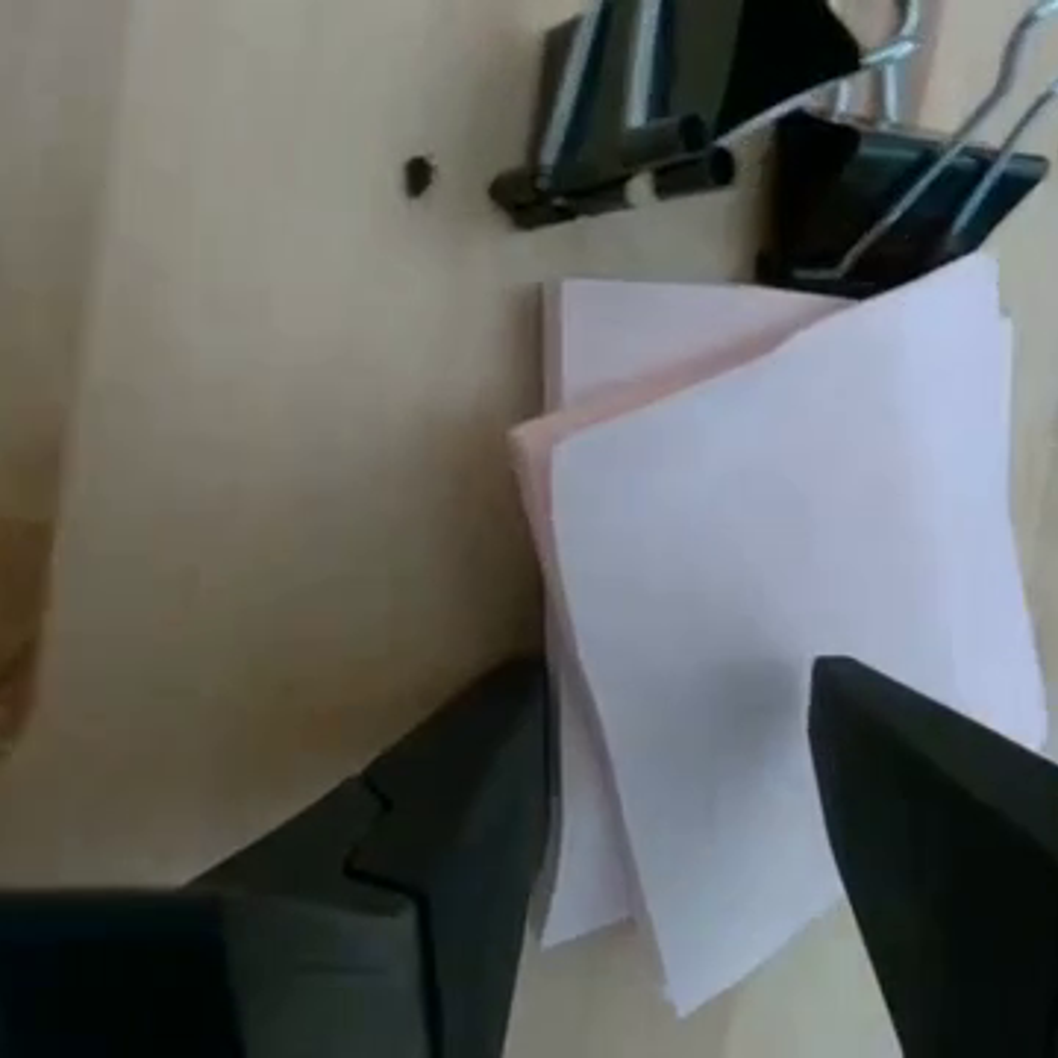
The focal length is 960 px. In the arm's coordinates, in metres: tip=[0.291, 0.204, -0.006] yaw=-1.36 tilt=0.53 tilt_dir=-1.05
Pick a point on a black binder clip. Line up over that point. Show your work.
Black binder clip: at (677, 74)
Spot straight below the gripper: (672, 690)
Error right in the image ~ -0.006 m
Error up in the image ~ 0.064 m
Image right, in the arm's axes = (cos(yaw), sin(yaw)) = (cos(-1.36), sin(-1.36)) = (0.209, -0.978)
Image up, in the arm's axes = (-sin(yaw), cos(yaw)) = (0.978, 0.209)
Move = error right * image right + error up * image up = -0.006 * (0.209, -0.978) + 0.064 * (0.978, 0.209) = (0.061, 0.019) m
Target = tip + move = (0.291, 0.204) + (0.061, 0.019) = (0.352, 0.223) m
Distance to move = sqrt(0.061**2 + 0.019**2) = 0.064 m
Lined up already (within 0.02 m)? 0.064 >= 0.02, so no
